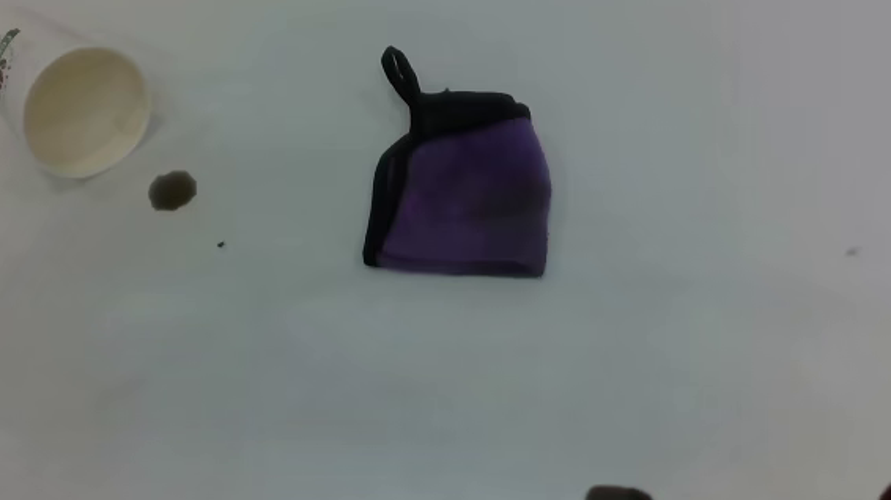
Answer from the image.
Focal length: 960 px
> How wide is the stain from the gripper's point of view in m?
0.031 metres
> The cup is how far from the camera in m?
0.637 metres
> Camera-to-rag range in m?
0.569 metres
